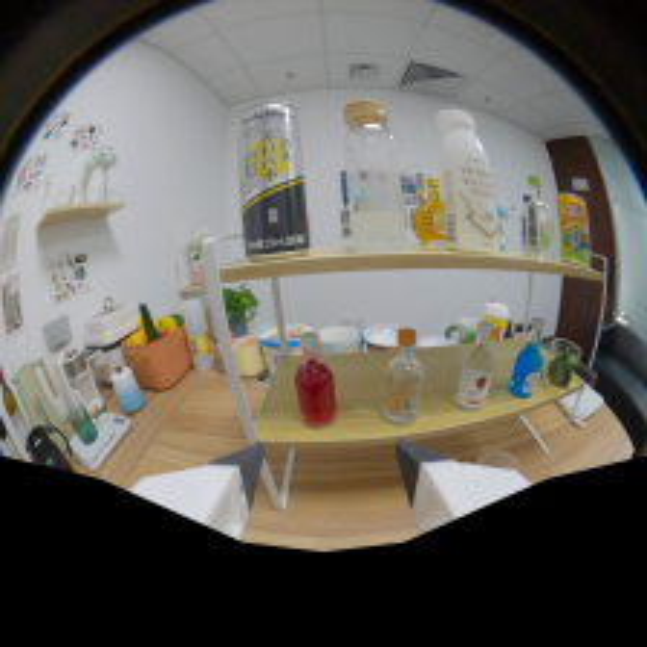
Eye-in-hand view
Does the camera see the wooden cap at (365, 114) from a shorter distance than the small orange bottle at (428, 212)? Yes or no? yes
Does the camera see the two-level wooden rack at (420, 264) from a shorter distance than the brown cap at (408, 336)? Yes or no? yes
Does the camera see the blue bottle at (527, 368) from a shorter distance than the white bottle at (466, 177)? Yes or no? no
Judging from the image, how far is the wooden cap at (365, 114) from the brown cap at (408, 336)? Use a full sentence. The distance separating the wooden cap at (365, 114) and the brown cap at (408, 336) is roughly 20.4 centimeters.
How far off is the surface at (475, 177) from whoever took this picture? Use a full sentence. The surface at (475, 177) is at a depth of 15.6 centimeters.
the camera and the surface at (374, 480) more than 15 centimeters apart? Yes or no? yes
